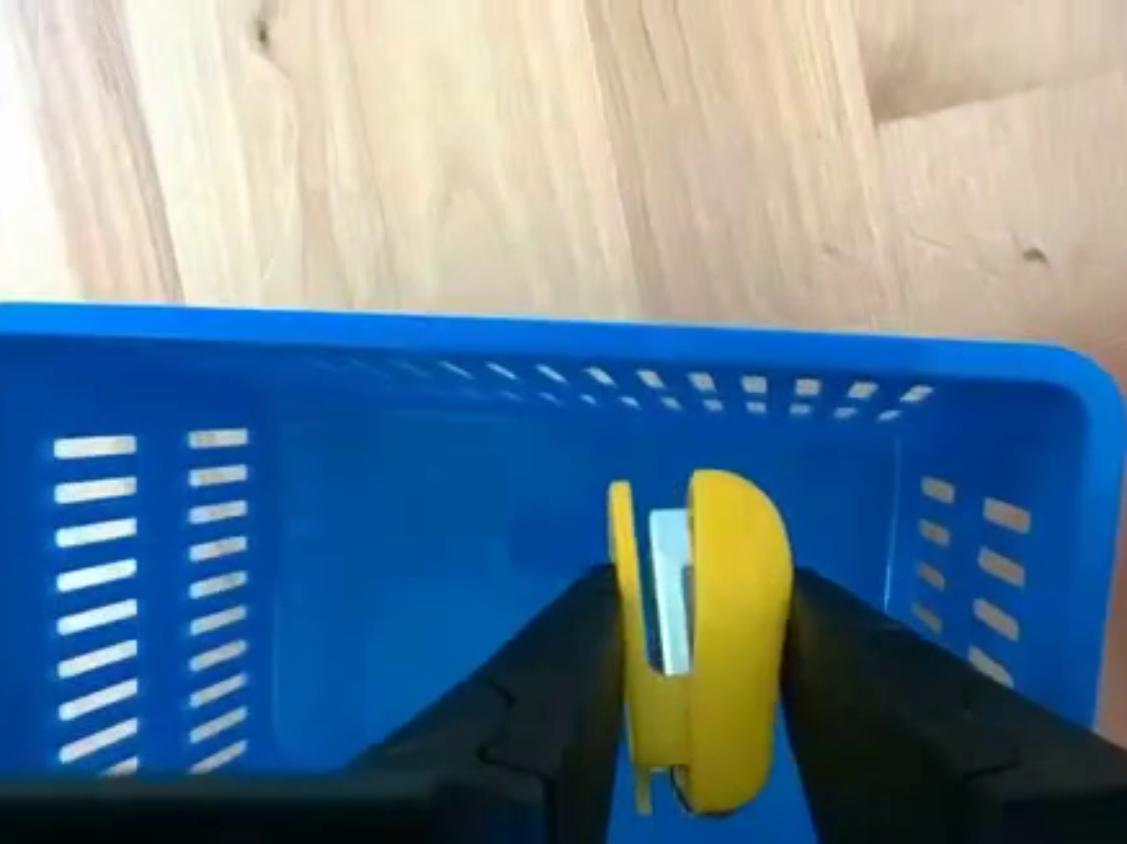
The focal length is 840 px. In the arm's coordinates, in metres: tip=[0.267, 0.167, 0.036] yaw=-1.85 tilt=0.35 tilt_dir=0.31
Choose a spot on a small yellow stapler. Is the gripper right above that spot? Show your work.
Small yellow stapler: at (695, 633)
Spot straight below the gripper: (708, 604)
Offset right in the image ≈ 0.000 m
Offset up in the image ≈ 0.001 m
Image right, in the arm's axes = (cos(yaw), sin(yaw)) = (cos(-1.85), sin(-1.85)) = (-0.276, -0.961)
Image up, in the arm's axes = (-sin(yaw), cos(yaw)) = (0.961, -0.276)
Move = offset right * image right + offset up * image up = 0.000 * (-0.276, -0.961) + 0.001 * (0.961, -0.276) = (0.001, 0.000) m
Goal = tip + move = (0.267, 0.167) + (0.001, 0.000) = (0.268, 0.167) m
Length of the move = sqrt(0.001^2 + 0.000^2) = 0.001 m
Lined up (within 0.02 m)? 0.001 < 0.02, so yes
